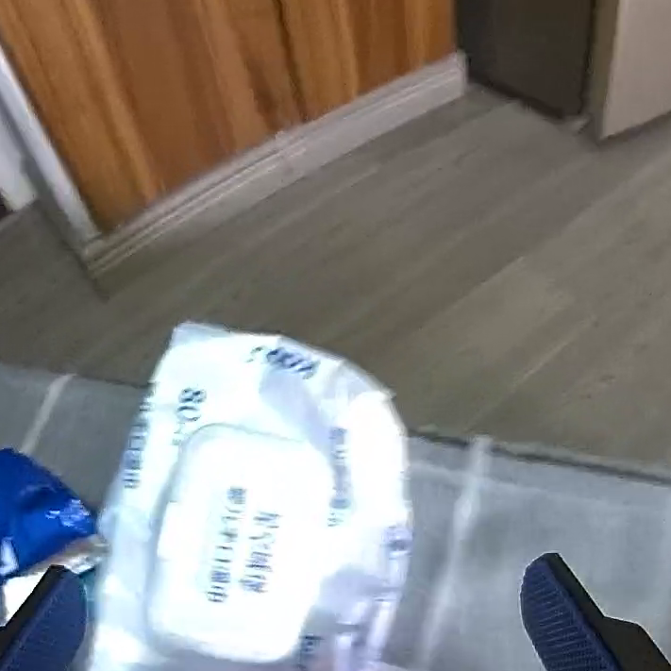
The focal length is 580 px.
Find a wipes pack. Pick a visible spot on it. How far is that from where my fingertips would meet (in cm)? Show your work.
Where the fingertips would meet: pixel (310, 571), depth ~ 12.9 cm
Wipes pack: pixel (256, 521), depth ~ 24.8 cm
Ahead = object depth - fingertip depth = 24.8 - 12.9 = 11.9 cm
Right of the fingertips ~ -2.3 cm
Down from the fingertips ~ 1.1 cm
Total distance = sqrt(ahead**2 + right**2 + down**2) = sqrt(11.9**2 + (-2.3)**2 + 1.1**2) = 12.2 cm
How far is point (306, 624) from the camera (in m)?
0.244
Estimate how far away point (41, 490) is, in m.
0.234
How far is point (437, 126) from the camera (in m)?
0.760
